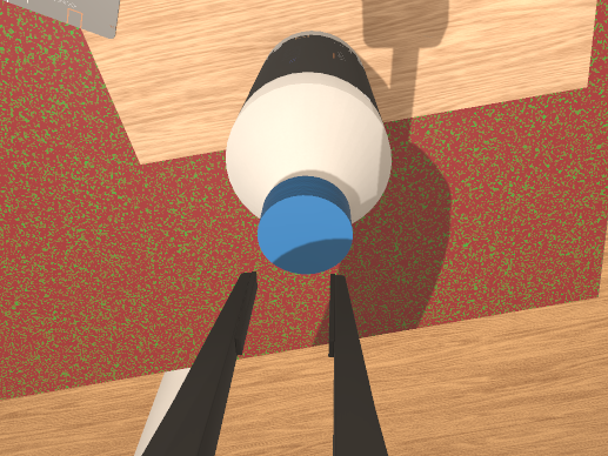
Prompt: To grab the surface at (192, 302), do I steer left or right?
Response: Left

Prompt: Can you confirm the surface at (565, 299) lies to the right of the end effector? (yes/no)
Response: Yes

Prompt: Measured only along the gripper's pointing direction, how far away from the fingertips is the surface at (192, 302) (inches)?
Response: Around 7.1 in

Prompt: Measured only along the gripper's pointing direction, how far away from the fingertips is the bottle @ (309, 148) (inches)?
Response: Around 1.4 in

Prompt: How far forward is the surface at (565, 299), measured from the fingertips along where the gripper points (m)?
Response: Around 0.190 m

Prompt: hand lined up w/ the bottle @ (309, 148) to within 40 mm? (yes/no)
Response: Yes

